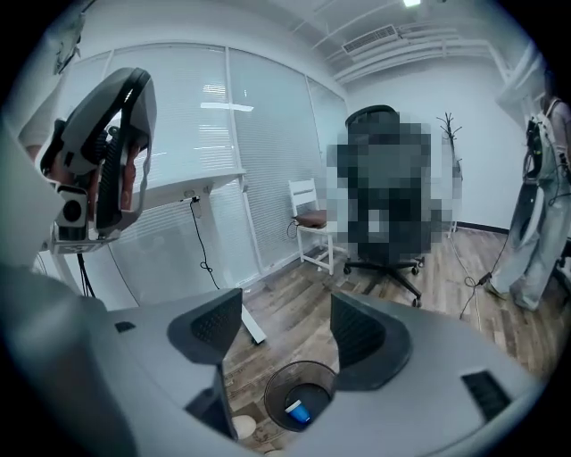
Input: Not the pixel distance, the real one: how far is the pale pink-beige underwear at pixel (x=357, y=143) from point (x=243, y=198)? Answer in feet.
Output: Pale pink-beige underwear not visible
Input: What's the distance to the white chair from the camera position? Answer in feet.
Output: 4.4 ft
